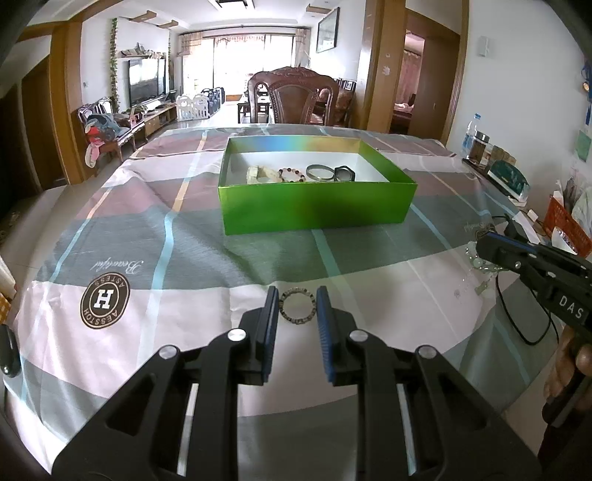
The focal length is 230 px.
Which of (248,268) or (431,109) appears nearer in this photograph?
(248,268)

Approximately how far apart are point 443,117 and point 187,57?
5709mm

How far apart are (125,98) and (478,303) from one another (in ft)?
15.220

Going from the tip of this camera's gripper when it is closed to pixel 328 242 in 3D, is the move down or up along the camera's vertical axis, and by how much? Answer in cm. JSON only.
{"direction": "up", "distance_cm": 2.5}

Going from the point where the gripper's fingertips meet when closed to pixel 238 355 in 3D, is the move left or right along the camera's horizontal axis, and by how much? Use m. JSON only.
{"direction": "left", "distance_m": 0.021}

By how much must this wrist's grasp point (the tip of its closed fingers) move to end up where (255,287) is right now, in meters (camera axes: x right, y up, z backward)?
(-0.043, -0.020, -0.101)

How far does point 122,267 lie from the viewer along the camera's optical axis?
0.227 m

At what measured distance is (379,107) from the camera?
6.579 feet

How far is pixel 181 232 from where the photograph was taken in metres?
0.276

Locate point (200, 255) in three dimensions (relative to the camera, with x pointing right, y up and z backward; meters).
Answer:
(-0.115, -0.025, -0.254)

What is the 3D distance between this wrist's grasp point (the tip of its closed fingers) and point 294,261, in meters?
0.135

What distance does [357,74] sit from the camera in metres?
2.270

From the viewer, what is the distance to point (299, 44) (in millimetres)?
4238

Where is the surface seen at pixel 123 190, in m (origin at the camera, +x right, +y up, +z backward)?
(-0.361, 0.092, -0.365)

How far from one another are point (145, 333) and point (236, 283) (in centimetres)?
11.3

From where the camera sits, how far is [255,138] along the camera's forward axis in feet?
1.322

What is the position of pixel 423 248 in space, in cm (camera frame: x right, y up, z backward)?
(19.0, -2.0, -30.3)

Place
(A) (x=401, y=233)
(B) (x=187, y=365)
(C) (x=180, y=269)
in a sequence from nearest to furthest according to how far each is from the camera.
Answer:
1. (B) (x=187, y=365)
2. (C) (x=180, y=269)
3. (A) (x=401, y=233)

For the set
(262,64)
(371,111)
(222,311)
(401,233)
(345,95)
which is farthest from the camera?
(262,64)

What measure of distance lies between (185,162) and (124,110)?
3.971 meters

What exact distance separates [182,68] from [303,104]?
17.800 ft

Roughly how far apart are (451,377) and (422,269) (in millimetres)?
249

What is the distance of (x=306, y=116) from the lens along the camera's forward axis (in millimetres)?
1024

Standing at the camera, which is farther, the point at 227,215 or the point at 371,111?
the point at 371,111

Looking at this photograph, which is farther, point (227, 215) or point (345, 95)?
point (345, 95)

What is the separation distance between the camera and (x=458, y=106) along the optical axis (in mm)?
915

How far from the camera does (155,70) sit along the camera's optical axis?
3.186m
